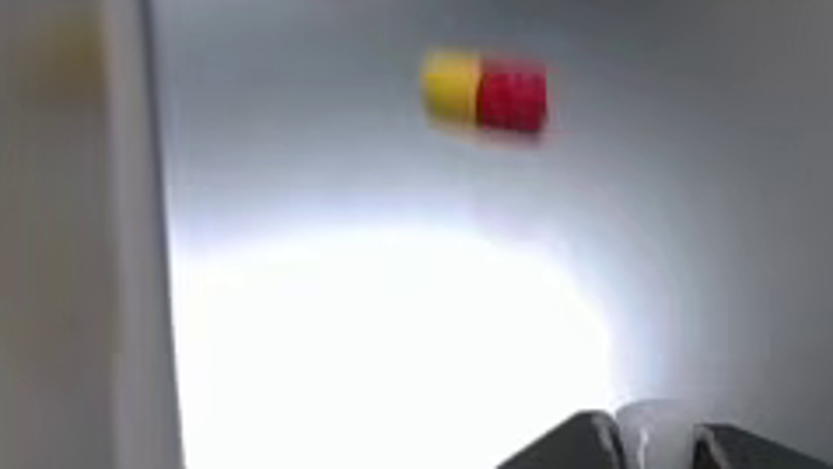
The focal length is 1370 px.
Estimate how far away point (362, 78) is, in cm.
20.7
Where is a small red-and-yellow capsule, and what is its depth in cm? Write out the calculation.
Position in the image: (495, 92)
Edges: (420, 82), (547, 102)
Size in pixels = √((547 - 420)² + (102 - 82)²) = 129 px
Real size ≈ 2.0 cm
Distance from the camera = focal length × real size / size in pixels = 1370 × 2.0 / 129 = 21.2 cm
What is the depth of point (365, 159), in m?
0.20
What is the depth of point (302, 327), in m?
0.19
